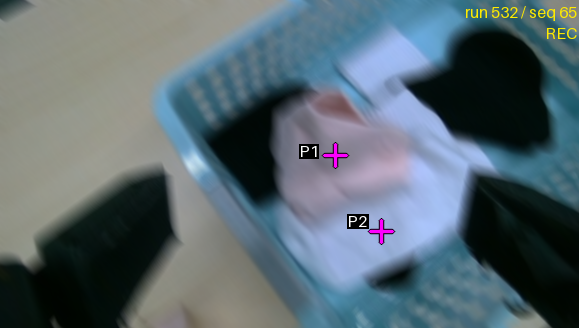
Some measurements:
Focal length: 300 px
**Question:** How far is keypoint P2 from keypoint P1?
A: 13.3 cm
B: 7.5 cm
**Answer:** B

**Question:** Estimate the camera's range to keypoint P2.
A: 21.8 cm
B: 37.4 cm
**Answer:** A

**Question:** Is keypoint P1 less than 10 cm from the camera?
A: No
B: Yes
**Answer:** A

